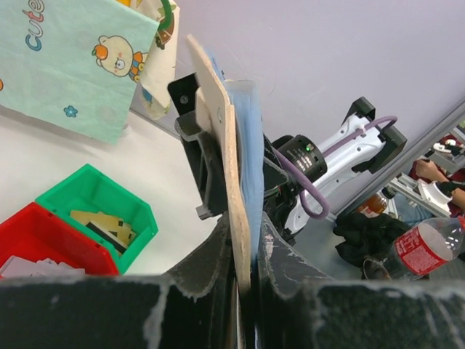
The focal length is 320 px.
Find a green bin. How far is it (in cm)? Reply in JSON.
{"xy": [89, 193], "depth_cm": 60.7}
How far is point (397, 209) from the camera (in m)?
1.345
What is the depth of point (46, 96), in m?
0.587
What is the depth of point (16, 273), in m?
0.470
